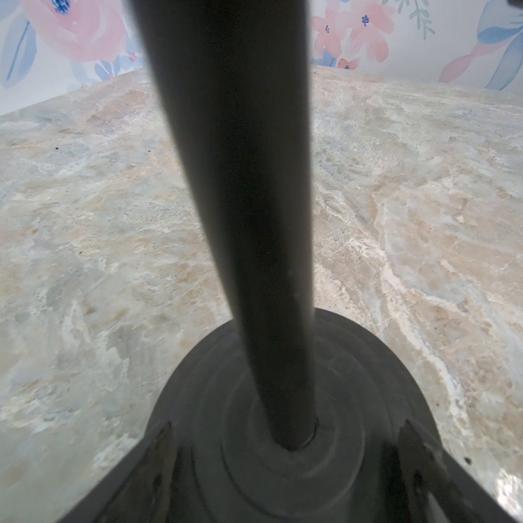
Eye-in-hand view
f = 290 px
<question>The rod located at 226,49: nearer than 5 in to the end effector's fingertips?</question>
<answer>Yes</answer>
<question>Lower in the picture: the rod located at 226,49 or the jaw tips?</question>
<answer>The jaw tips</answer>
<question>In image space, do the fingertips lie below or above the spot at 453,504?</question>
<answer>Above</answer>
